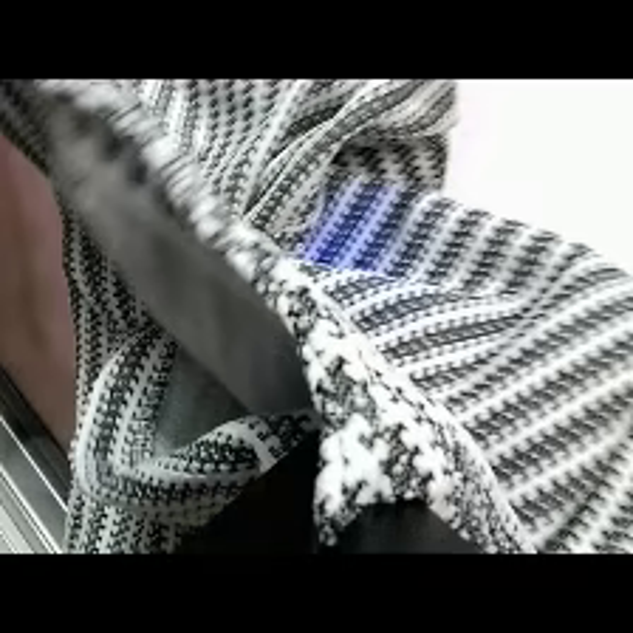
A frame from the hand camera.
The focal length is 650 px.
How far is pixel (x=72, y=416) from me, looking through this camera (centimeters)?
Close to 46.3 cm.

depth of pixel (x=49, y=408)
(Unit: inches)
Depth: 18.6 in.

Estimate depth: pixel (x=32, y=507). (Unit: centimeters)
46.1 cm from the camera.

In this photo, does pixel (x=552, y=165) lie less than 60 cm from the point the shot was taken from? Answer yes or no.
Yes

